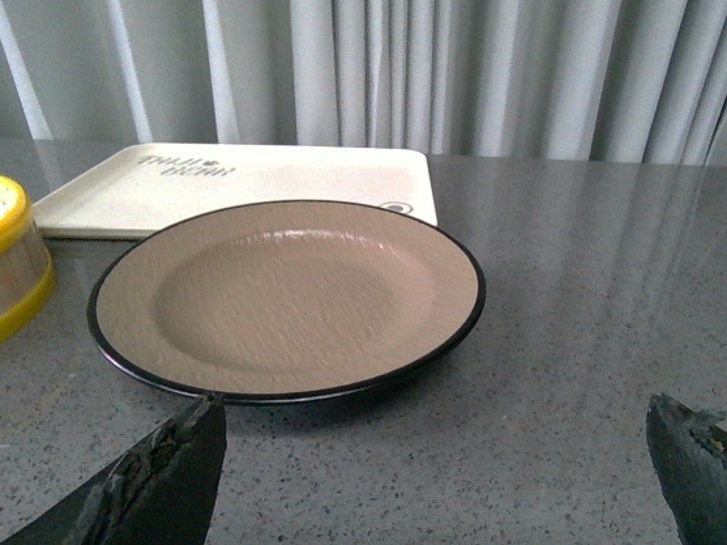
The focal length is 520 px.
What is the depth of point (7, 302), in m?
0.324
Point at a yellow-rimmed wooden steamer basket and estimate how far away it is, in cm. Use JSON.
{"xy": [9, 273], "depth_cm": 32.5}
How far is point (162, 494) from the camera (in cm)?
7.6
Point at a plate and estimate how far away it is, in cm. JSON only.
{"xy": [273, 302], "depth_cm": 32.8}
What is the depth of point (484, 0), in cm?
63.0
